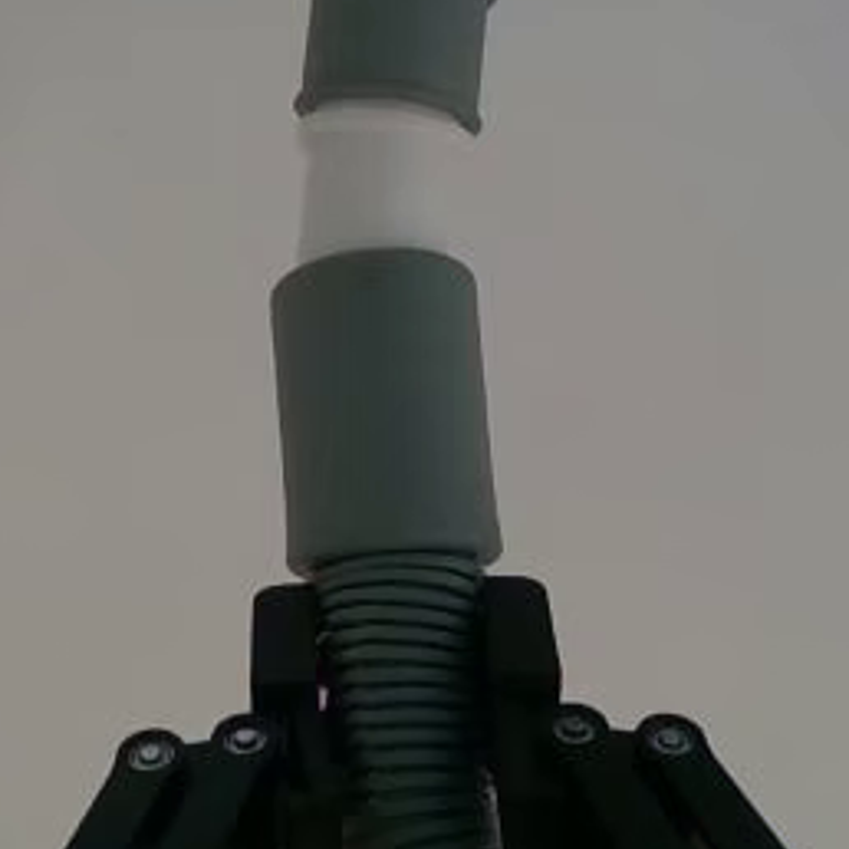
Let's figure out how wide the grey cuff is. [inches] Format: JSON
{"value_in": 1.0}

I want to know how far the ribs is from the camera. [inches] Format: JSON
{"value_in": 6.2}

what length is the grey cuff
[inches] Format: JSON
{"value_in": 1.5}

